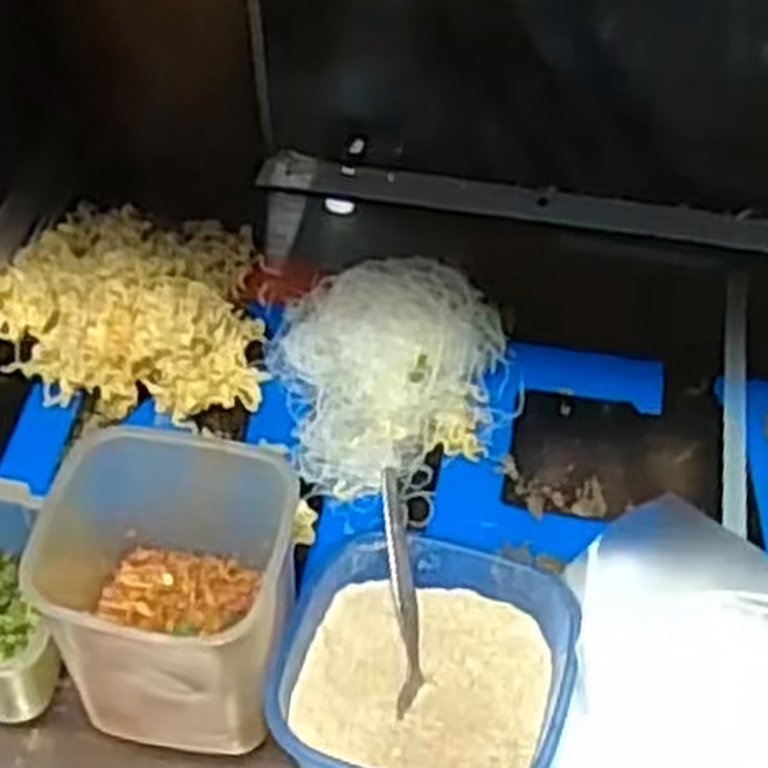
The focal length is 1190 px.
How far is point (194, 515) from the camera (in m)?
0.455
